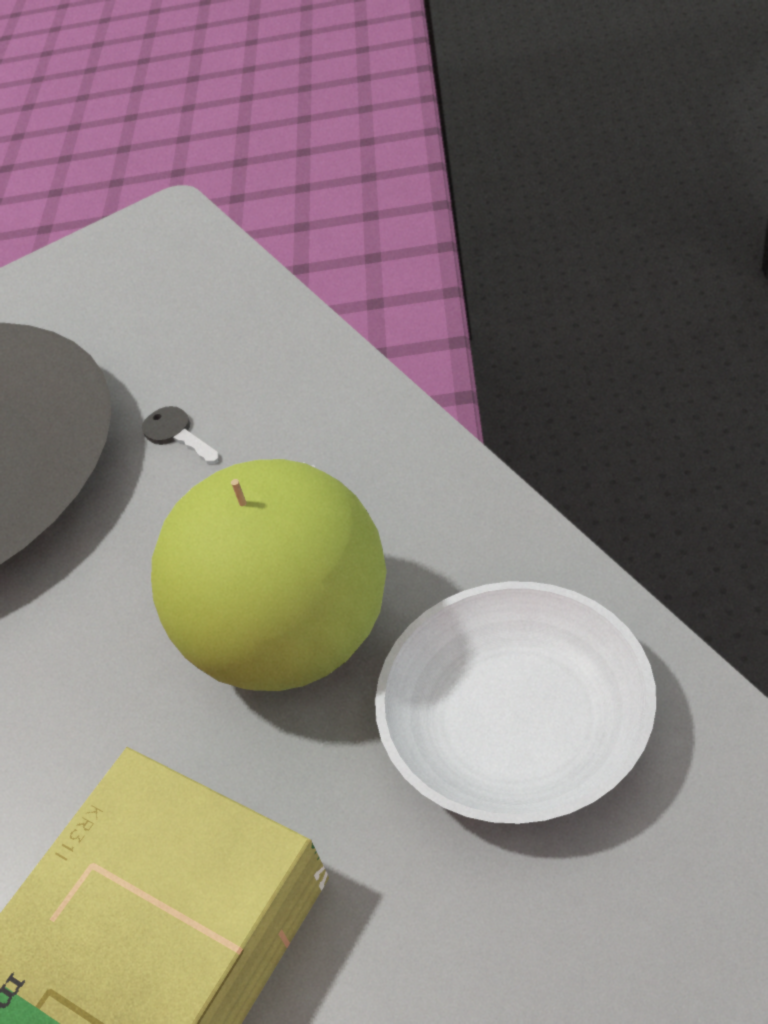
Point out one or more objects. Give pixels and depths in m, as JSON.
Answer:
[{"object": "key", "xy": [177, 431], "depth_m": 0.489}]

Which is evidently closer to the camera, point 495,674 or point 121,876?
point 121,876

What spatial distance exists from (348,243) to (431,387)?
122mm

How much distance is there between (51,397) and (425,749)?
25.5cm

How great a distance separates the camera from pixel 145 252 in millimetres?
591

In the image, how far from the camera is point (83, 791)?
15.00 inches

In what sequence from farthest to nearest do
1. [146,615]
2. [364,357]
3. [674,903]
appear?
[364,357]
[146,615]
[674,903]

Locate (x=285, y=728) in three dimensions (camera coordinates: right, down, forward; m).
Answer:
(-0.034, 0.075, 0.385)

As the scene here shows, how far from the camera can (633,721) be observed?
0.351m

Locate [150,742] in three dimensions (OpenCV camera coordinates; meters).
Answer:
(-0.082, 0.081, 0.390)

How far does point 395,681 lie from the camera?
0.373 metres

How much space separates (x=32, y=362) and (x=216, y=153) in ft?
0.653

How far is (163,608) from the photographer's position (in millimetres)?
362

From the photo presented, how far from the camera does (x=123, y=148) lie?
669 mm

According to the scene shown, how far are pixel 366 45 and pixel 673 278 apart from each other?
135.7 centimetres

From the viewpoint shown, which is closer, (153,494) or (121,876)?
(121,876)

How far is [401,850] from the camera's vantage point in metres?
0.349

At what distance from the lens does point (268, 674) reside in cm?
35.8
